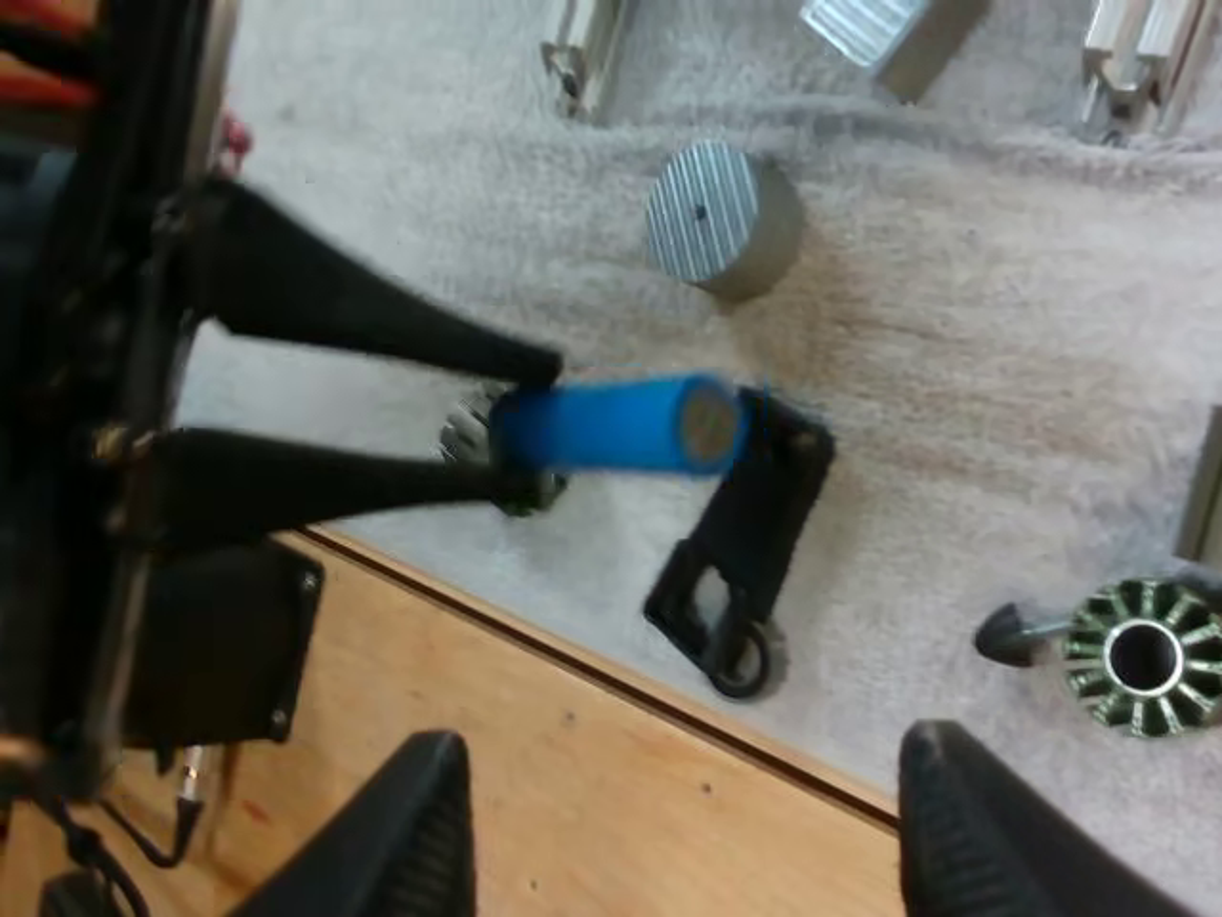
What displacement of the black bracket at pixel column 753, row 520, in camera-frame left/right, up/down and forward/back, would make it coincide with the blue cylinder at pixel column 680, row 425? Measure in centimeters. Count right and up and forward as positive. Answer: (-3.5, +2.4, -20.2)
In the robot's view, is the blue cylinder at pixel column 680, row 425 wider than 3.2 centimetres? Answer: No.
